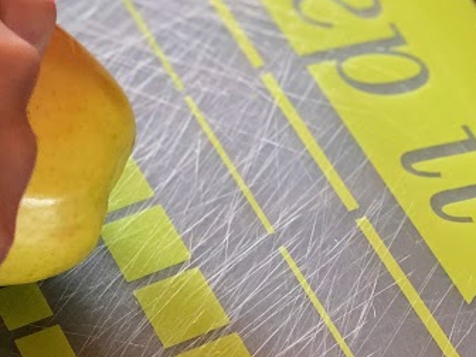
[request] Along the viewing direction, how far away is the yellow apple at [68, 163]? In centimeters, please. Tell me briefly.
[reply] 54.7 cm or so.
